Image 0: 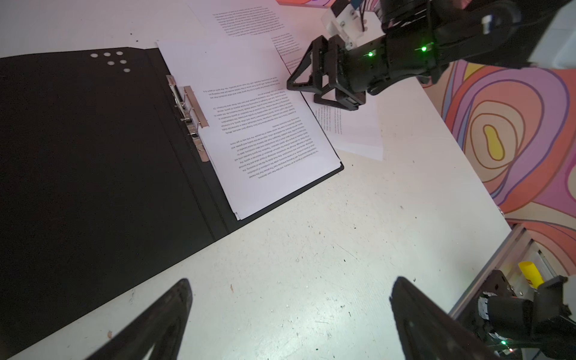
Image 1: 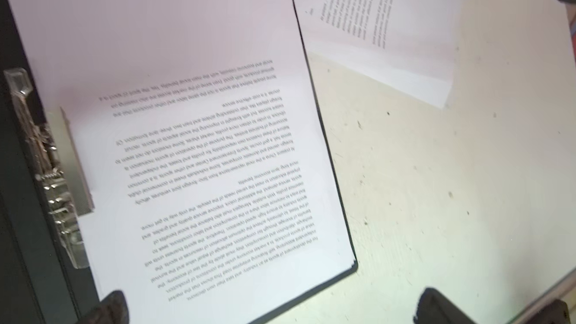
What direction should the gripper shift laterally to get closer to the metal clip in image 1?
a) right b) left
b
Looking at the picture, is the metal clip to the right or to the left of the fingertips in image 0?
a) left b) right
a
